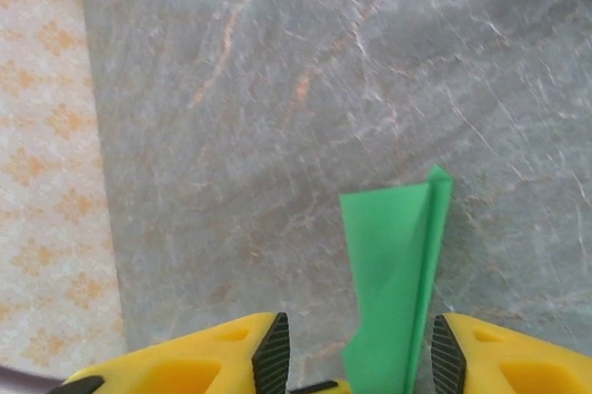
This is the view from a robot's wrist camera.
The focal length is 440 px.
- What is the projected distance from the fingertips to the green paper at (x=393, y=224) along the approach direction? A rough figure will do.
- Something like 13 centimetres.
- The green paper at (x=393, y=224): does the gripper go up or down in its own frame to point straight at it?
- It's down in the gripper's frame.
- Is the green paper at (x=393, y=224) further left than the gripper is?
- no
